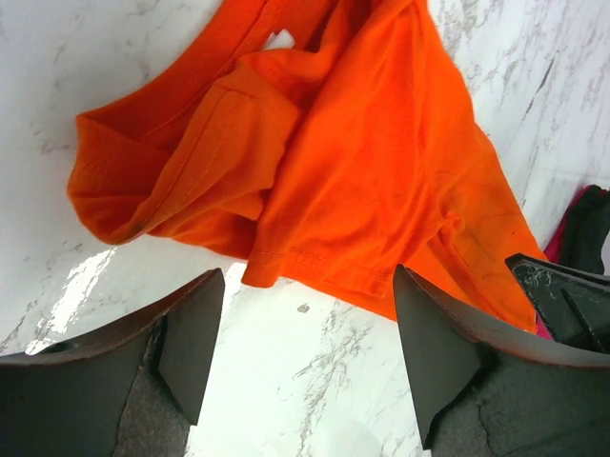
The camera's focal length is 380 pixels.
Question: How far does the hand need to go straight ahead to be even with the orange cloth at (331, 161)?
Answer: ~8 cm

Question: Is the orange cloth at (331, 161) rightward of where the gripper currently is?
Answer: yes

